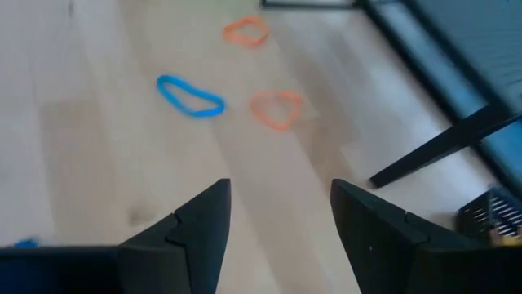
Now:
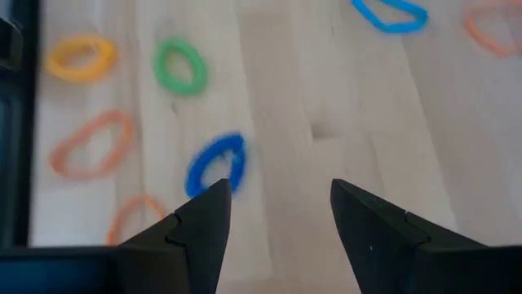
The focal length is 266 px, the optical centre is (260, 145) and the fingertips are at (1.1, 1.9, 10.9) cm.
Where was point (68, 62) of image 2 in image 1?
out of view
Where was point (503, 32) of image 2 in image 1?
[279, 113]
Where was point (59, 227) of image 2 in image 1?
out of view
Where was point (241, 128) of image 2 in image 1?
[37, 226]
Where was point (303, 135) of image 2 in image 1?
[118, 223]
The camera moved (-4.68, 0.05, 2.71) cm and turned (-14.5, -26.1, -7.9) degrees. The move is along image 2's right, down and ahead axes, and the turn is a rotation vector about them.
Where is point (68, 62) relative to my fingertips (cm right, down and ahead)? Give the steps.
Same point in image 1: out of view, so can't triangulate
Depth by eye ≈ 24.0 cm
Right of the camera = (x - centre x) × depth / focal length = (68 - 260) × 24.0 / 266 = -17.3 cm
Down from the camera = (y - centre y) × depth / focal length = (62 - 145) × 24.0 / 266 = -7.5 cm
From the fingertips = (right, down, depth) - fingertips = (-17.3, -7.5, 24.0) - (1.1, 1.9, 10.9) = (-18.4, -9.4, 13.1) cm
Between the fingers? no
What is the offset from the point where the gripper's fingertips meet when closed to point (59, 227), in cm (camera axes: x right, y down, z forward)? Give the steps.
Same point in image 1: out of view, so can't triangulate
Depth by eye ≈ 20.9 cm
Right of the camera = (x - centre x) × depth / focal length = (59 - 260) × 20.9 / 266 = -15.8 cm
Down from the camera = (y - centre y) × depth / focal length = (227 - 145) × 20.9 / 266 = 6.4 cm
From the fingertips = (right, down, depth) - fingertips = (-15.8, 6.4, 20.9) - (1.1, 1.9, 10.9) = (-16.9, 4.5, 10.0) cm
Between the fingers? no
